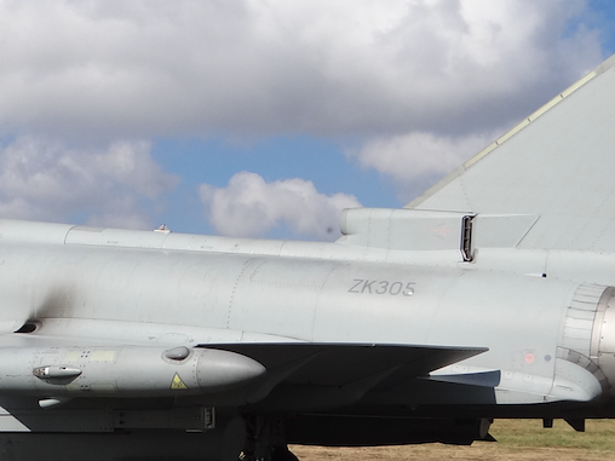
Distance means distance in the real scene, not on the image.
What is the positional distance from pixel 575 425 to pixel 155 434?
3722mm

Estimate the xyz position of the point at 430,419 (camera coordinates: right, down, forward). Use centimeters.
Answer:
(108, 167, 952)

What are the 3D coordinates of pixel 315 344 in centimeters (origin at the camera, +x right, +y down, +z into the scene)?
(5, 76, 718)

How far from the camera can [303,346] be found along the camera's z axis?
7172 millimetres

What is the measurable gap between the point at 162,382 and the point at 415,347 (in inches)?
68.7

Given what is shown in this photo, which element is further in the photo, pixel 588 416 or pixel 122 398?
pixel 588 416

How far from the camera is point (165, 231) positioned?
1067cm

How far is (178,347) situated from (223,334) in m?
2.01

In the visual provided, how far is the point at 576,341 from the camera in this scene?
27.0ft

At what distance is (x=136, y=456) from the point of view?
8.24m

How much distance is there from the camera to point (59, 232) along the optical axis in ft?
35.4

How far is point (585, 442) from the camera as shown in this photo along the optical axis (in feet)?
85.0

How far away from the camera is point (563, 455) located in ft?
72.6

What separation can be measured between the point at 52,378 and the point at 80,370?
24 cm

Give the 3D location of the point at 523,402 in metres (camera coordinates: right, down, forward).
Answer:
(1.62, 1.30, 8.17)

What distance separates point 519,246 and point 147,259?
3.34 meters

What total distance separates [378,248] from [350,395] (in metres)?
1.72

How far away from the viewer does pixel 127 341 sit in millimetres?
9178

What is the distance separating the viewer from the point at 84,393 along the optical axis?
7337mm

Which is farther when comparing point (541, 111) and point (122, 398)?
point (541, 111)
